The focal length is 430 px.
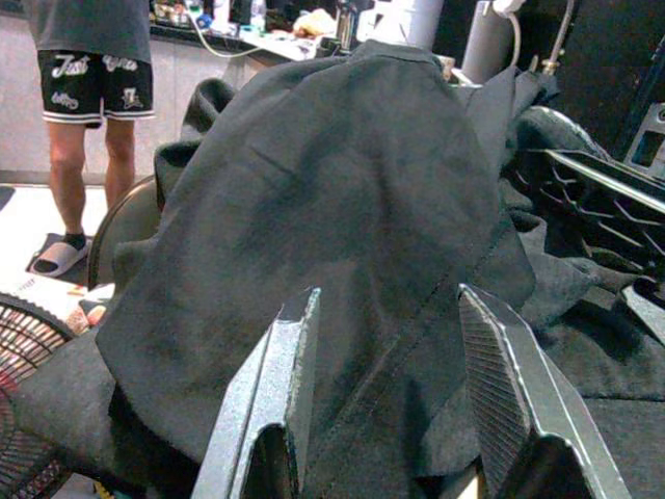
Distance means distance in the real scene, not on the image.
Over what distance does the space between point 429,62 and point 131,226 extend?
0.388 m

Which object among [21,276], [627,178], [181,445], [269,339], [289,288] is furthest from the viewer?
[21,276]

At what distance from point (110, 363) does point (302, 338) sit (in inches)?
3.10

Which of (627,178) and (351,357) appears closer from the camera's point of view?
(351,357)

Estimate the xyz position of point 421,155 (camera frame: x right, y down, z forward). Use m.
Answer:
(0.031, -0.035, 0.159)

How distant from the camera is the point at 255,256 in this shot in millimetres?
138

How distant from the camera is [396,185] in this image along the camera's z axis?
15.4 centimetres

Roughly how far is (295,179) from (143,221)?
1.227 ft

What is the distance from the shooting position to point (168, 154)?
24.0 centimetres

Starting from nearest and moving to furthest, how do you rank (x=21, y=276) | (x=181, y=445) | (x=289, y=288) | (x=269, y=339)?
1. (x=269, y=339)
2. (x=181, y=445)
3. (x=289, y=288)
4. (x=21, y=276)

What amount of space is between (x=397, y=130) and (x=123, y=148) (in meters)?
1.301

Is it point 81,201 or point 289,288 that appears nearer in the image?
point 289,288

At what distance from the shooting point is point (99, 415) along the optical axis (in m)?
0.149

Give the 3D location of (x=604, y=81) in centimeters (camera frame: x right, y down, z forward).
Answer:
(22.0, -13.7, 34.9)

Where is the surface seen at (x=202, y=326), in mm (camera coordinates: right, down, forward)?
(-41, 24, 127)

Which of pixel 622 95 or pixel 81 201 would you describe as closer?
pixel 622 95

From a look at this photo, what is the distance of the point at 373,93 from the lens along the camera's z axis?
0.568ft

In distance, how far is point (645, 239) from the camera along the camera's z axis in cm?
17.3

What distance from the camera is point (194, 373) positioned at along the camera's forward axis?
0.123 m

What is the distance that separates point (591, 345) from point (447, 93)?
0.117 metres

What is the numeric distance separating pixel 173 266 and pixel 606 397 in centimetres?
16.0

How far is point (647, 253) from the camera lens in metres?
0.176

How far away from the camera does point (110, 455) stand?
14.3 cm
